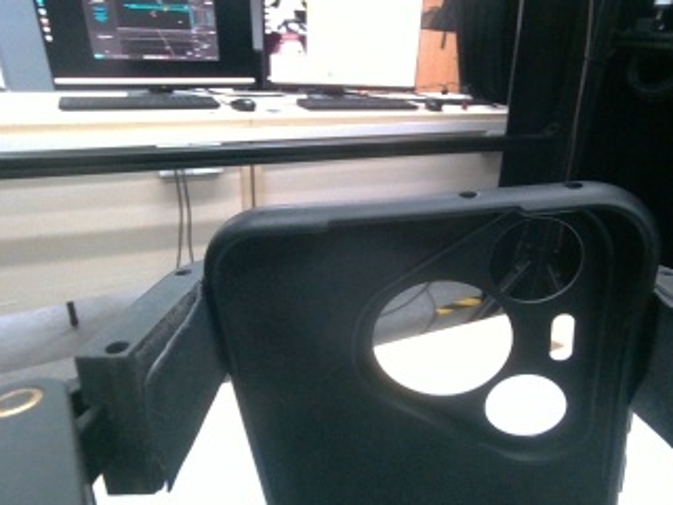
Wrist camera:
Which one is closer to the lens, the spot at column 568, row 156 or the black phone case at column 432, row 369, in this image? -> the black phone case at column 432, row 369
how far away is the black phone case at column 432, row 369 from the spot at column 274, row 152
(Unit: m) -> 0.68 metres
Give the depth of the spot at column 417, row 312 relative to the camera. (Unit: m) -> 1.82 metres
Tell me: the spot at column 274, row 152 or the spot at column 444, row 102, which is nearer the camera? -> the spot at column 274, row 152
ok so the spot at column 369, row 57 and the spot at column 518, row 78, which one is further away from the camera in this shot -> the spot at column 369, row 57
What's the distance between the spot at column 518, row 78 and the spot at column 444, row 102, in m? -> 0.65 metres
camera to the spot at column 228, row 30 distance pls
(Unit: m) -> 1.50 metres
